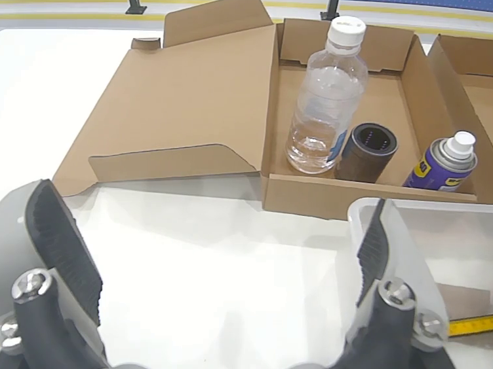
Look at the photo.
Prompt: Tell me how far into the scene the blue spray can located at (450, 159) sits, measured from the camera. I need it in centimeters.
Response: ~28.6 cm.

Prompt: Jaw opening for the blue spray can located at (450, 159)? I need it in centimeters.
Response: ~4.2 cm.

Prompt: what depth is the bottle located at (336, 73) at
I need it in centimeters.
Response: ~29.0 cm.

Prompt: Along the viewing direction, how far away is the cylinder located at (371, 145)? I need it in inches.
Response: ~14.1 in.

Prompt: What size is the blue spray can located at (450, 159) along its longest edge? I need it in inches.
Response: ~2.5 in.

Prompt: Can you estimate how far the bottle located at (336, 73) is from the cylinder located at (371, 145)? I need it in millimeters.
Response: ~111 mm.

